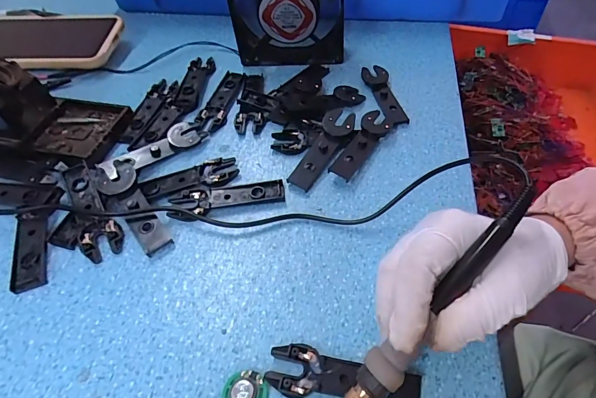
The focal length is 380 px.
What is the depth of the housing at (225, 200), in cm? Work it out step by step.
Edge pixels: (169, 204), (285, 193)
True size ~ 9.7 cm
Size in the image = sqrt((285 - 169)**2 + (204 - 193)**2) = 117 px
Depth = focal length * true size / size in the image = 380 * 9.7 / 117 = 31.5 cm
